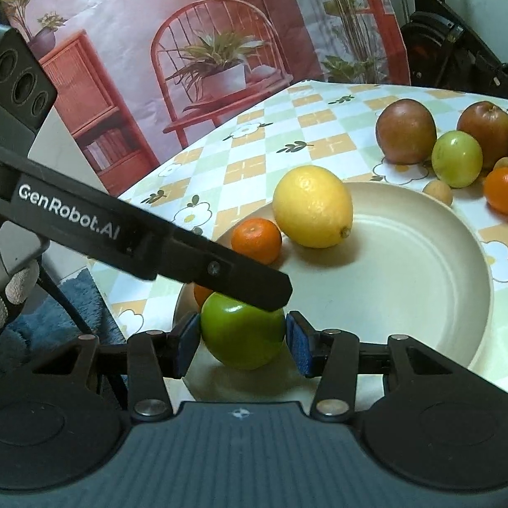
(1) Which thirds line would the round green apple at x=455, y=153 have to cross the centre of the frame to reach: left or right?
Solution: left
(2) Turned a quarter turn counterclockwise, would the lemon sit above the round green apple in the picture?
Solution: no
